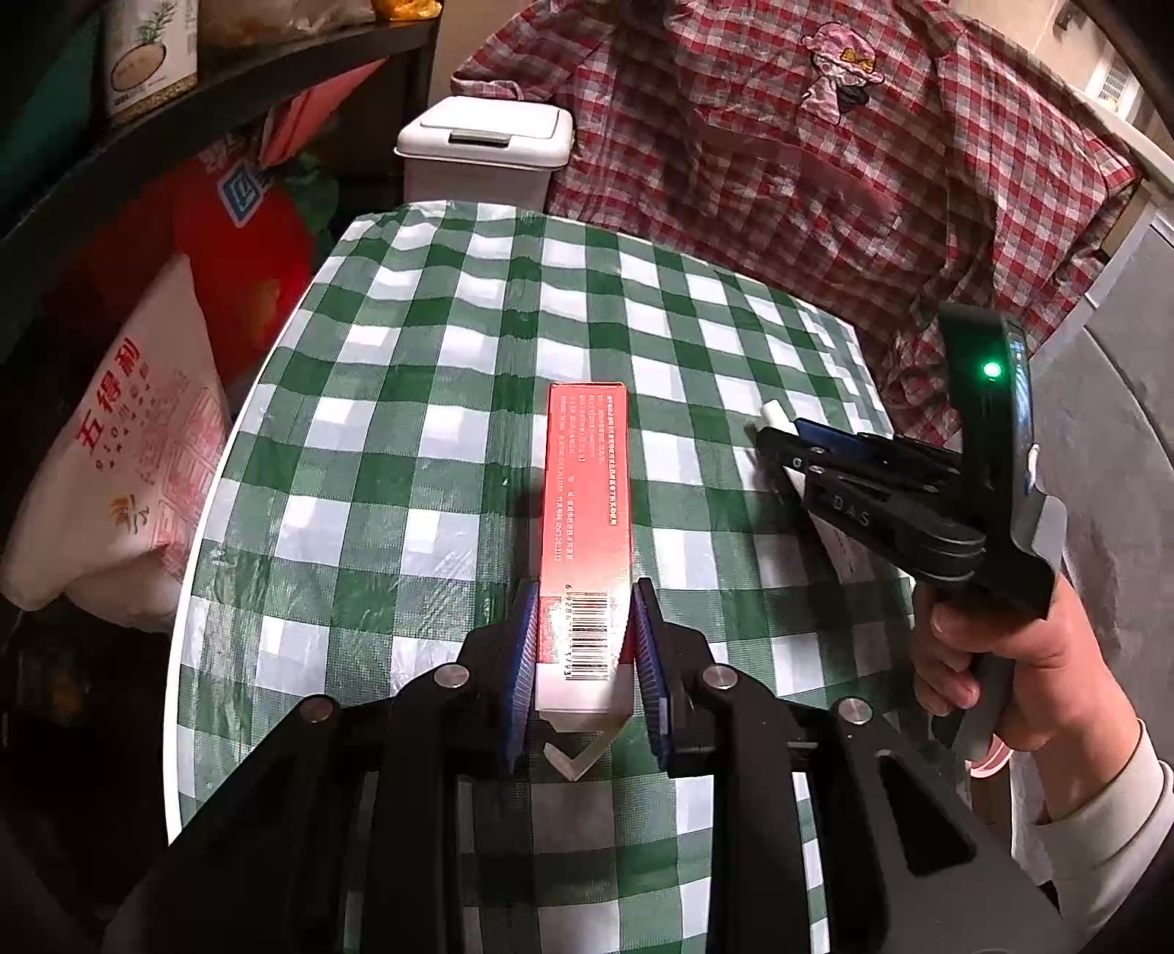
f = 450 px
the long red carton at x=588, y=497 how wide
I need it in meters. Around 0.025m.
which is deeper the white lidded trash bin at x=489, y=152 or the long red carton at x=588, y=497 The white lidded trash bin.
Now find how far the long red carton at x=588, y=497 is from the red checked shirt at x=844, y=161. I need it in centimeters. Around 60.9cm.
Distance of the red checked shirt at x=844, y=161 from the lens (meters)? Around 0.412m.
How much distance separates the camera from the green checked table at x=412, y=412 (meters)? Around 0.214m.
